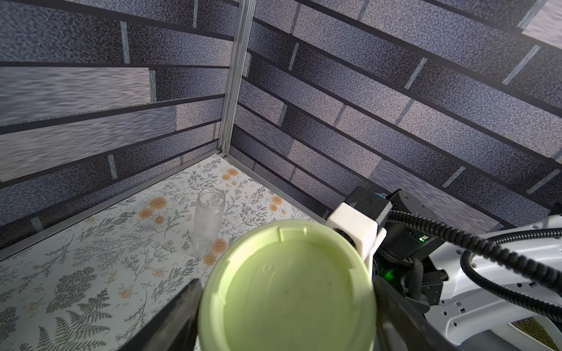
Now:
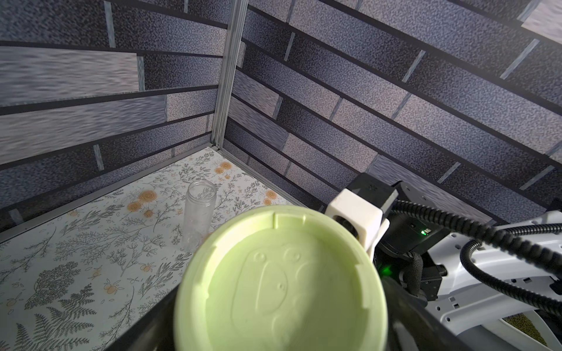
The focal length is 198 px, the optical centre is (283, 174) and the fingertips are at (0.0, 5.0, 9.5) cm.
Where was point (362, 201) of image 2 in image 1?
[358, 214]
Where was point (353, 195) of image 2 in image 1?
[350, 208]
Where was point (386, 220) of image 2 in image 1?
[383, 229]
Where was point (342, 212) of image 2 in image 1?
[340, 225]
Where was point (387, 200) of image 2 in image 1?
[382, 212]
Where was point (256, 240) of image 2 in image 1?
[264, 254]
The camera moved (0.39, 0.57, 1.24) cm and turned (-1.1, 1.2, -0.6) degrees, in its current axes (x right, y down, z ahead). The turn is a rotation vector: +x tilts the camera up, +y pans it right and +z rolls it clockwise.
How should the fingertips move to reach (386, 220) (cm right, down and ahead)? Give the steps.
Match in image 1: (383, 229)
Lens distortion: small
With the camera's turn undone = (383, 229) rotated by (1.1, -1.2, 0.6) degrees = (377, 225)
Shift in x = 377 - 386 = -9 px, too small to triangulate
Depth by eye ≈ 14.6 cm
Right of the camera ≈ 7.6 cm
Down from the camera ≈ 3.2 cm
From the fingertips = (right, down, depth) - fingertips = (7.6, 3.2, 14.6) - (0.0, 5.0, 9.5) = (7.6, -1.8, 5.1) cm
Would the fingertips close on that exact spot? no
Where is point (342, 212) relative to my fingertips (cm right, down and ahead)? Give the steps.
Match in image 1: (340, 225)
Lens distortion: small
With the camera's turn undone = (340, 225) rotated by (1.1, -1.2, 0.6) degrees = (335, 221)
Shift in y = 221 - 212 = 9 px, too small to triangulate
Depth by eye ≈ 12.6 cm
Right of the camera = (x - centre x) × depth / focal length = (342 - 283) × 12.6 / 198 = 3.8 cm
Down from the camera = (y - centre y) × depth / focal length = (212 - 174) × 12.6 / 198 = 2.4 cm
From the fingertips = (right, down, depth) - fingertips = (3.8, 2.4, 12.6) - (0.0, 5.0, 9.5) = (3.8, -2.6, 3.1) cm
Would the fingertips close on that exact spot? no
